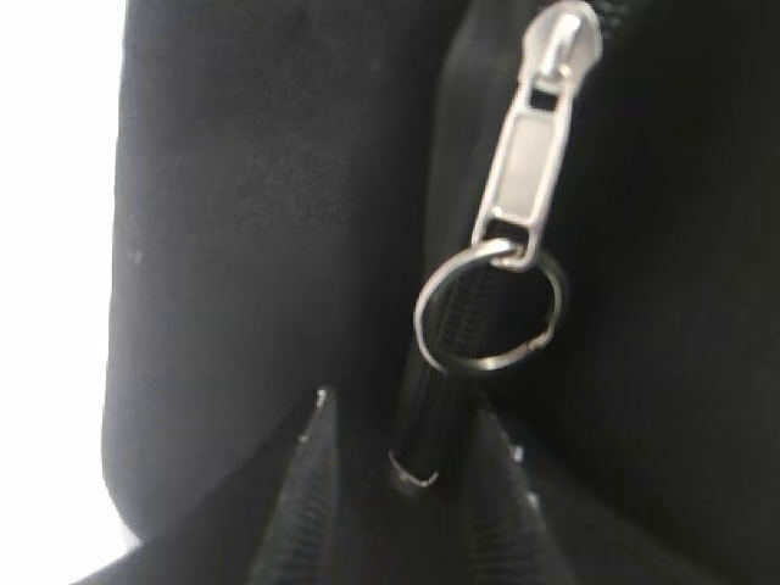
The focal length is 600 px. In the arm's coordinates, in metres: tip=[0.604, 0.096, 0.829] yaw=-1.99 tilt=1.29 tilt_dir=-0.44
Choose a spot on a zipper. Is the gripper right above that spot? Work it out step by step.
Zipper: pixel (536, 160)
Going straight down, the gripper lands at: (401, 430)
Gap right in the image ~ 0.014 m
Gap up in the image ~ 0.000 m
Image right, in the arm's axes = (cos(yaw), sin(yaw)) = (cos(-1.99), sin(-1.99)) = (-0.407, -0.913)
Image up, in the arm's axes = (-sin(yaw), cos(yaw)) = (0.913, -0.407)
Move = gap right * image right + gap up * image up = 0.014 * (-0.407, -0.913) + 0.000 * (0.913, -0.407) = (-0.006, -0.013) m
New position = tip + move = (0.604, 0.096) + (-0.006, -0.013) = (0.598, 0.083) m
Distance to move = sqrt((-0.006)**2 + (-0.013)**2) = 0.014 m
Lined up (within 0.02 m)? 0.014 < 0.02, so yes
